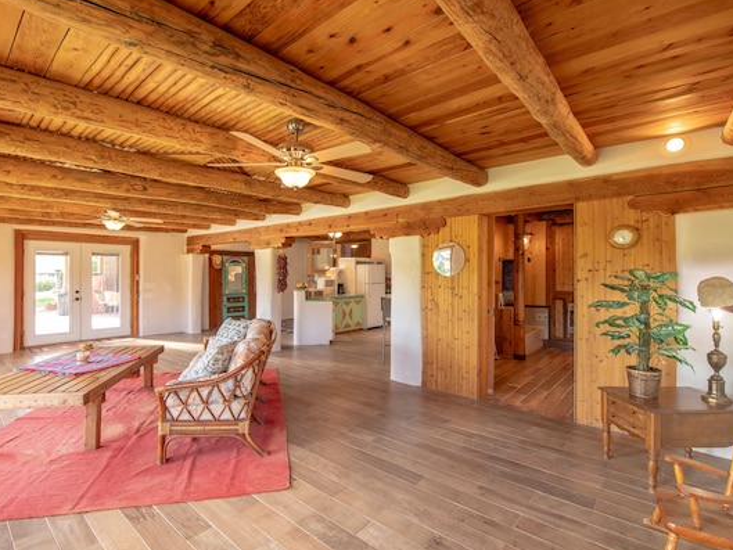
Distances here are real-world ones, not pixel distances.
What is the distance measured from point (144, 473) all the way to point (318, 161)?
8.94 ft

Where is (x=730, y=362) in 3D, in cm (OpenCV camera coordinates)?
(288, 70, 317)

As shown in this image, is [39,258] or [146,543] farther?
[39,258]

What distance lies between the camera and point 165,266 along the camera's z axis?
8825 mm

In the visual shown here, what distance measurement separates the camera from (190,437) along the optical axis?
2984mm

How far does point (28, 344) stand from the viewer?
23.0 ft

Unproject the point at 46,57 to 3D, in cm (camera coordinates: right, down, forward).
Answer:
(-181, -122, 198)

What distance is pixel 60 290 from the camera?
24.3 feet

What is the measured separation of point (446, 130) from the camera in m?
3.21

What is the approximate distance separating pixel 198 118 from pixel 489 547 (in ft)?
11.3

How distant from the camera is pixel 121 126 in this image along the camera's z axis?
2.46m

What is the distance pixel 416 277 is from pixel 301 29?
366cm

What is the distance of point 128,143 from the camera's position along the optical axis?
10.9 ft

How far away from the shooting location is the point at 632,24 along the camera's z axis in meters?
1.93

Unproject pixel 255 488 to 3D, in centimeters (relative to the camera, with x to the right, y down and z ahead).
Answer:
(-77, 147, 250)

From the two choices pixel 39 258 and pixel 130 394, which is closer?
pixel 130 394

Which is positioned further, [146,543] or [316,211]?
[316,211]

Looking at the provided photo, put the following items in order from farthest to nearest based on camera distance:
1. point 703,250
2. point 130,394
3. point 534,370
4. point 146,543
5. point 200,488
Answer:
point 534,370 > point 130,394 > point 703,250 > point 200,488 > point 146,543

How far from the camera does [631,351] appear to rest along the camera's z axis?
2.88m

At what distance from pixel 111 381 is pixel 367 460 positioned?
2.40 metres

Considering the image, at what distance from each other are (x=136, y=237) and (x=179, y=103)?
7061 millimetres

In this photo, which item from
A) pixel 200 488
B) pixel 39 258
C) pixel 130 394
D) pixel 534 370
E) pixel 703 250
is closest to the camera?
pixel 200 488

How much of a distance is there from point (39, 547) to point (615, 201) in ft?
16.5
